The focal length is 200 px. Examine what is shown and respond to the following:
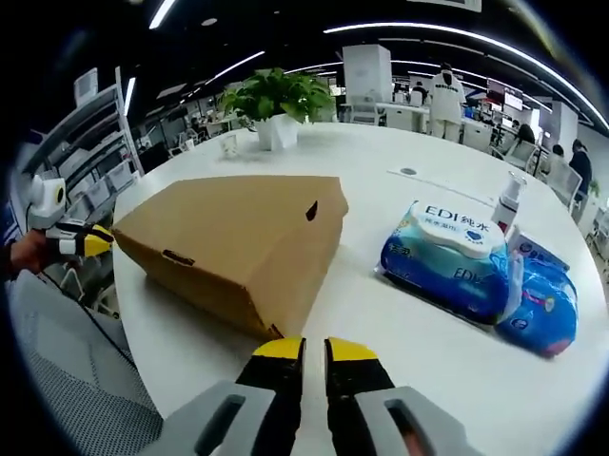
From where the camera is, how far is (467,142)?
6.340ft

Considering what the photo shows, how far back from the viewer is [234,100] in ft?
1.634

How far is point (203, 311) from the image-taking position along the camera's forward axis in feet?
0.649

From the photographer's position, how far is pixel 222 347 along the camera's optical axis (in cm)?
16.6

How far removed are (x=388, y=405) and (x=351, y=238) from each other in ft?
0.730

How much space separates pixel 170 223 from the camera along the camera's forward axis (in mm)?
150

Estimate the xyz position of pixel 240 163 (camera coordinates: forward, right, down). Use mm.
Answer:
(584, -243, -265)

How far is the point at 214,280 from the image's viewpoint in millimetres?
100

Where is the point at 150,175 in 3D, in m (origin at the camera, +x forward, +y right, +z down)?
(0.909, -1.050, -0.450)

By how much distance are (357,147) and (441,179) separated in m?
0.296

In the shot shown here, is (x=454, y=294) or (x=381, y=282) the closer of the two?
(x=454, y=294)

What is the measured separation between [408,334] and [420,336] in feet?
0.038

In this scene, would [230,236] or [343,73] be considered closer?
[230,236]

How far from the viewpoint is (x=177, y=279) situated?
0.459 ft

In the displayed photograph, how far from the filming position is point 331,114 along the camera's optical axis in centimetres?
425.6

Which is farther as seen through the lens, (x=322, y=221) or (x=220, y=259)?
(x=322, y=221)

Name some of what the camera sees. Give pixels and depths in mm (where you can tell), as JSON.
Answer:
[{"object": "box", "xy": [227, 238], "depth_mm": 119}, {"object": "small pump bottle", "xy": [508, 200]}]

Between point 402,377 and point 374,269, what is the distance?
0.123 m
